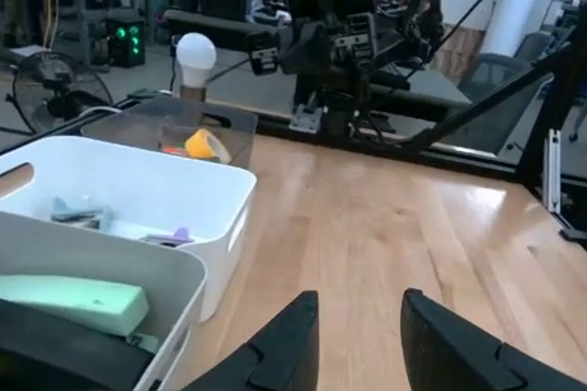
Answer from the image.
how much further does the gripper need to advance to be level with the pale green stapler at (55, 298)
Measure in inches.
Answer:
~4.5 in
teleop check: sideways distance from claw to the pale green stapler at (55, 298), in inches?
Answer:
left: 6.5 in
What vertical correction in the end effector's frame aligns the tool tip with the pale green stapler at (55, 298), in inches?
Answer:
down: 2.4 in
